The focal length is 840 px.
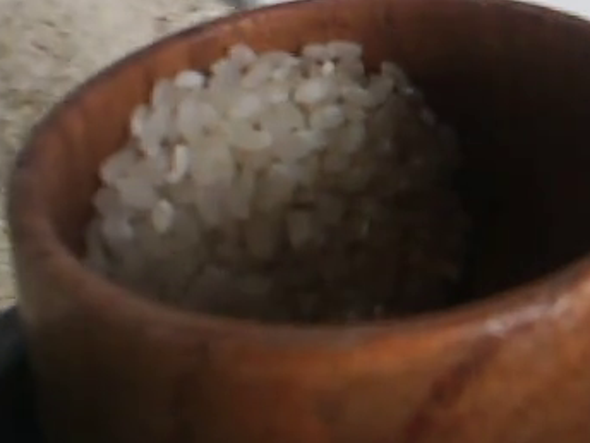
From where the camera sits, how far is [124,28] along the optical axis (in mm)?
251

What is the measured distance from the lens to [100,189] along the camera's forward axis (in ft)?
0.33

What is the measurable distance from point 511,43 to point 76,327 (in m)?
0.07

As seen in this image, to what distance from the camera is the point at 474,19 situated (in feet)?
0.36

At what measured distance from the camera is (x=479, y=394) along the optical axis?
0.07 metres

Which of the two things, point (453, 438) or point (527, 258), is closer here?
point (453, 438)

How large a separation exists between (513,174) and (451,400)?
0.06 meters

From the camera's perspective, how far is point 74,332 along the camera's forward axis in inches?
2.92

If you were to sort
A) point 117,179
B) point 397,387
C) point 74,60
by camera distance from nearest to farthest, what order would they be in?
1. point 397,387
2. point 117,179
3. point 74,60

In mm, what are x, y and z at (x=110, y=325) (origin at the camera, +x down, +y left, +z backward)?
(8, 14, -70)

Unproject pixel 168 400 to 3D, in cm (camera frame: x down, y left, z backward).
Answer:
(1.4, 1.0, -6.9)

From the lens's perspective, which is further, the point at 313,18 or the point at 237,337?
the point at 313,18

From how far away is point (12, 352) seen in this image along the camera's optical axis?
0.09m

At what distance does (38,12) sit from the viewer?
0.805 ft

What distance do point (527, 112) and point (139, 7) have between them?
16.8 cm

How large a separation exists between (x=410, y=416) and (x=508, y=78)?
0.06 metres

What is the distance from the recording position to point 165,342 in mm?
66

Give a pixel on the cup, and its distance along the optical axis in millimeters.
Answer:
(391, 414), 64 millimeters
